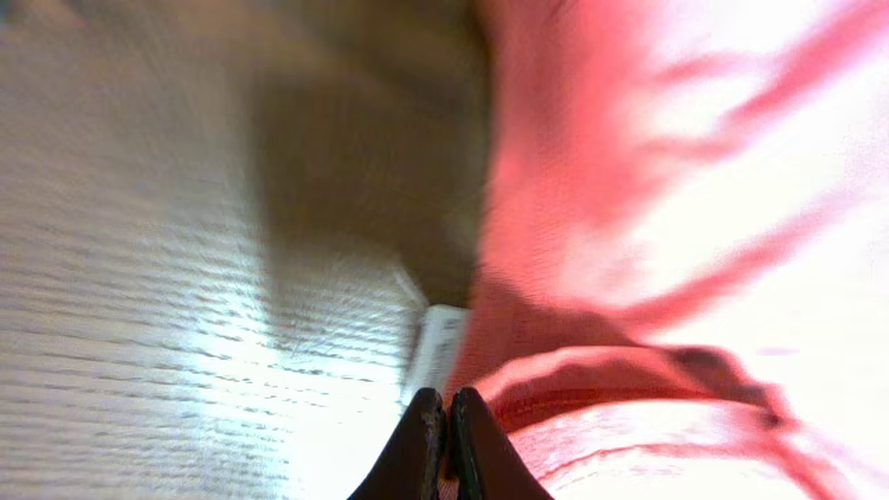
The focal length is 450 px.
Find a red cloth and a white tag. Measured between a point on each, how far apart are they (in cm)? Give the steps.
Red cloth: at (671, 361), depth ≈ 14.5 cm
White tag: at (446, 318), depth ≈ 12.9 cm
Gap in the image plane ≈ 7.5 cm
Depth gap = 14.5 − 12.9 = 1.6 cm
Distance = √(gap in the image plane² + depth gap²) = √(7.5² + 1.6²) = 7.7 cm
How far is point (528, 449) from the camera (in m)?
0.135
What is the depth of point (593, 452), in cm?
14.2
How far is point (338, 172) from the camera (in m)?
0.114
